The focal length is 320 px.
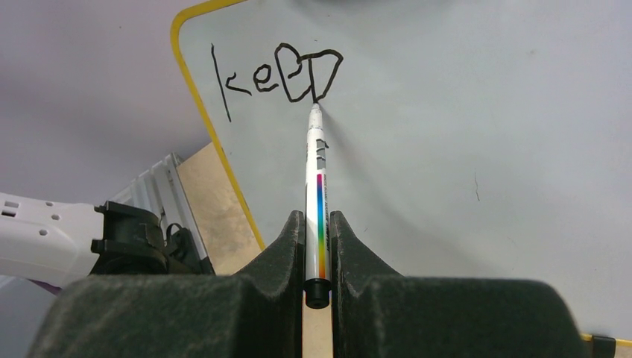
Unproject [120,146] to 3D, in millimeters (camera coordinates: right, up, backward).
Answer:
(-355, 64, -564)

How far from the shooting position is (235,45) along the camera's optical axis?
21.1 centimetres

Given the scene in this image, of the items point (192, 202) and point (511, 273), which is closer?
point (511, 273)

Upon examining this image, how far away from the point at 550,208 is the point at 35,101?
62.8 cm

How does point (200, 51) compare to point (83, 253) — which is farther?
point (83, 253)

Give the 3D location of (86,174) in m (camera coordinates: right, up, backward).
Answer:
(-0.413, 0.016, -0.560)

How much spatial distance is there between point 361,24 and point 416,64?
0.037 meters

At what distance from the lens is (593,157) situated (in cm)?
16.8

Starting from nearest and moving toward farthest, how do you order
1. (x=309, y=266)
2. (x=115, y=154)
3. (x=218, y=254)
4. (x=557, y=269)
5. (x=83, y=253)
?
1. (x=309, y=266)
2. (x=557, y=269)
3. (x=83, y=253)
4. (x=218, y=254)
5. (x=115, y=154)

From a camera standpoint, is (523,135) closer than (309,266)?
No

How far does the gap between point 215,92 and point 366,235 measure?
6.23 inches

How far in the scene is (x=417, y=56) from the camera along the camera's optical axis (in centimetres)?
17.3

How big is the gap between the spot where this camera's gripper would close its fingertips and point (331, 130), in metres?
0.094

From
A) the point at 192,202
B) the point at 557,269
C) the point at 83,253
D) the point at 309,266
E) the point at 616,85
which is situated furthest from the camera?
the point at 192,202

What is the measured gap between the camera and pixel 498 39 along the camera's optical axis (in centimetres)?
15.6

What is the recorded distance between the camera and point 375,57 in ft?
0.596

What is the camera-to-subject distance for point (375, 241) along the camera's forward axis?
0.259 meters

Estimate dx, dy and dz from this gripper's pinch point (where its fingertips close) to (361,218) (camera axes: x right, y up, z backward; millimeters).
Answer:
(32, -1, -102)

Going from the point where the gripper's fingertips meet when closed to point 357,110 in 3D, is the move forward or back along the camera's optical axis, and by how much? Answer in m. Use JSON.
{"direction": "forward", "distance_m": 0.055}

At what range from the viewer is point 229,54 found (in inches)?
8.47

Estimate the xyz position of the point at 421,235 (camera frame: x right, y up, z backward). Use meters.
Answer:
(0.072, -0.038, -0.237)

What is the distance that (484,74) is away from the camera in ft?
0.545

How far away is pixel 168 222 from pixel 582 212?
522 mm

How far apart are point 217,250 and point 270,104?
11.39 inches

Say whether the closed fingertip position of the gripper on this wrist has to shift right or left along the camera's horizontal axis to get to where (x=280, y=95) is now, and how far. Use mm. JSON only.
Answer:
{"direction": "left", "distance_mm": 26}

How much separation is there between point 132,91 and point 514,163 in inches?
21.71

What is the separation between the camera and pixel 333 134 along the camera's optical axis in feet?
0.720
